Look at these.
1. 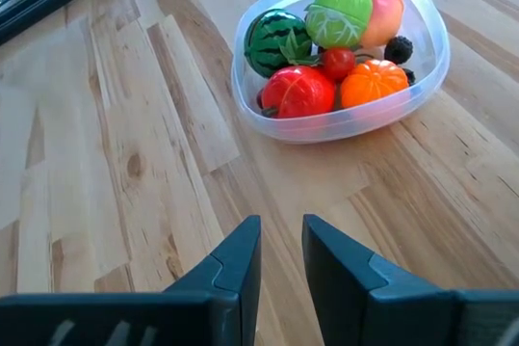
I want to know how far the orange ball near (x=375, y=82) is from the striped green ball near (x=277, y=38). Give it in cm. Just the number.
9.3

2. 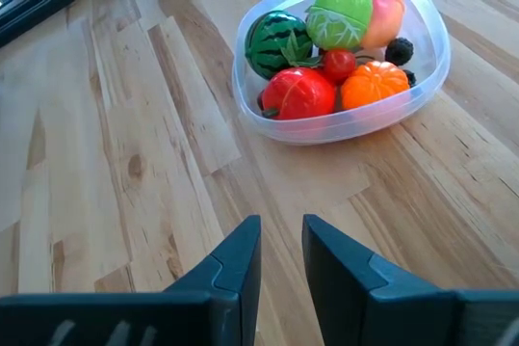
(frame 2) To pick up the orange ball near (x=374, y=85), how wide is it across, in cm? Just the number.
3.2

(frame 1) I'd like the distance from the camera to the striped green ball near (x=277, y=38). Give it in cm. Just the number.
27.5

